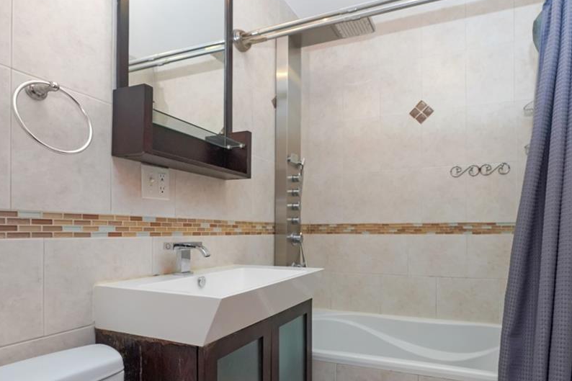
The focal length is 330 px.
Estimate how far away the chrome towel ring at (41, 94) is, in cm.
82.8
